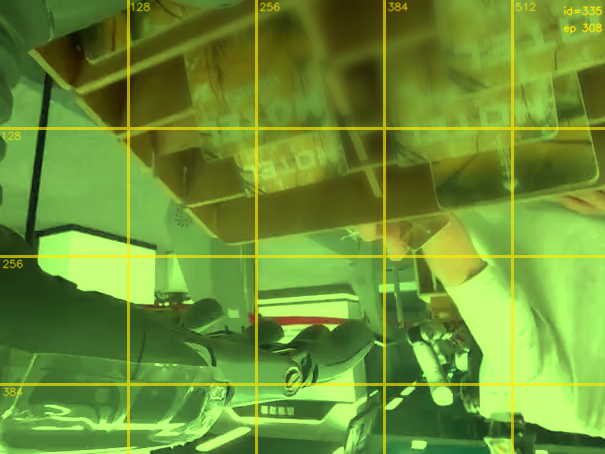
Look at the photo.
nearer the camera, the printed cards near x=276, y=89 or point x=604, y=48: point x=604, y=48
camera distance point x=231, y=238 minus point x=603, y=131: 52 mm
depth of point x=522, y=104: 145 mm
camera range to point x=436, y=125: 154 mm
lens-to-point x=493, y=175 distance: 163 mm
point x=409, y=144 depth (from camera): 158 mm
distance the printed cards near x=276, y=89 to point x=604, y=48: 98 mm
